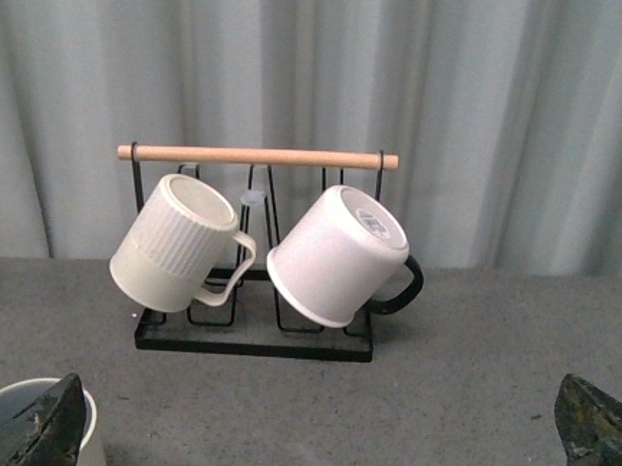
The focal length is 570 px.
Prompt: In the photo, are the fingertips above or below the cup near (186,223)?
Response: below

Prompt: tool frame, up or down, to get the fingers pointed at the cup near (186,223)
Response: down

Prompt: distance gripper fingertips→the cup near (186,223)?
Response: 0.367 m

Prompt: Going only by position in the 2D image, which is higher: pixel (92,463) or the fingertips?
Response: the fingertips

